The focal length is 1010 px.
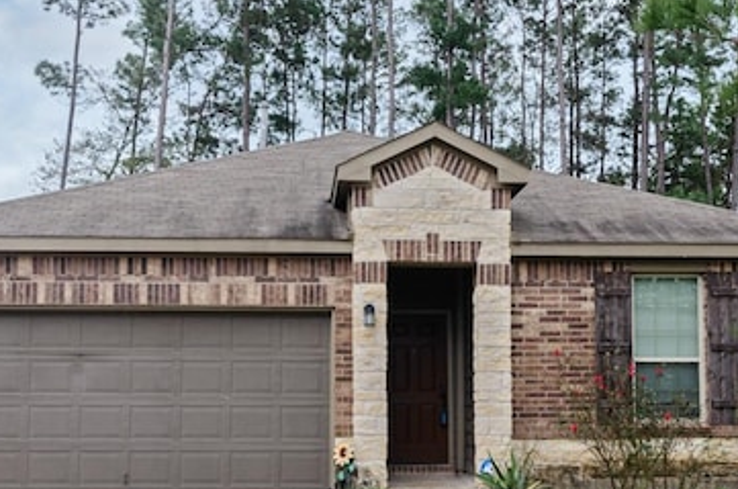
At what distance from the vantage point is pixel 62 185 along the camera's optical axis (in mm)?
32624

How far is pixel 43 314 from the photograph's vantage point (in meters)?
11.4

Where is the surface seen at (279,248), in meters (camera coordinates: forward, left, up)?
(11.18, 0.99, -0.04)

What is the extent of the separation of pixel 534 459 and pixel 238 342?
11.6 feet

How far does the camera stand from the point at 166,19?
96.8 feet

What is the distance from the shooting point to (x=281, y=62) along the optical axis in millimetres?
31222

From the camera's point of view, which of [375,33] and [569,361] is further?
[375,33]

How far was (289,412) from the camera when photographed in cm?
1130

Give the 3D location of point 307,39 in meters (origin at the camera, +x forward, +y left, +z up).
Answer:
(31.35, 1.89, 6.33)

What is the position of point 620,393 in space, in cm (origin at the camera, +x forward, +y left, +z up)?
(1086, -269, -160)

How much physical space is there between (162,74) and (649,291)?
2052 cm

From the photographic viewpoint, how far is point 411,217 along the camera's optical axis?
11321mm

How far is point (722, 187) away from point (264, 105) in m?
14.4

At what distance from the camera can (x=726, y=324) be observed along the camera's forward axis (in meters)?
11.5

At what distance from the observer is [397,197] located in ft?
37.2

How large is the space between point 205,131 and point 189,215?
20289 mm

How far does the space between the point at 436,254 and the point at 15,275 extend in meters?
4.64

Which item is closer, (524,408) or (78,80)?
(524,408)

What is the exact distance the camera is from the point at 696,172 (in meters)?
31.1

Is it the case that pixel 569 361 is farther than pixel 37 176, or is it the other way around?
pixel 37 176

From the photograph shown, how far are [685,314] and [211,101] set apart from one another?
22231 millimetres
